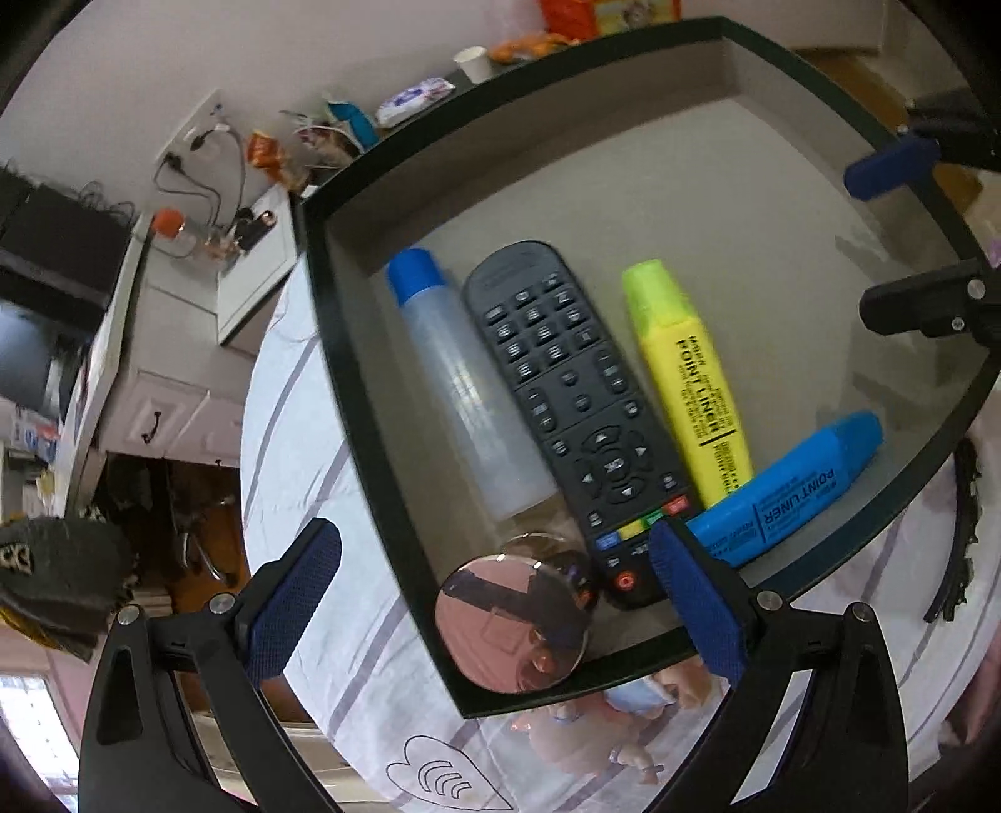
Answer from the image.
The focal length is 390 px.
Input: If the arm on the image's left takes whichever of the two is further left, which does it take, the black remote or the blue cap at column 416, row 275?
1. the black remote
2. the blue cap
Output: 2
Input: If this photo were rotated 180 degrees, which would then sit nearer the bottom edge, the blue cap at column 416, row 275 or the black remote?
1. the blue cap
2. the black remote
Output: 1
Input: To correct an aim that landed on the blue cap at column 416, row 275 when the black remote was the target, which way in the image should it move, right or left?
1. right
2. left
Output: 1
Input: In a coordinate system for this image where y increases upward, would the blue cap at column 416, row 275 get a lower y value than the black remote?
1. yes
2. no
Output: 2
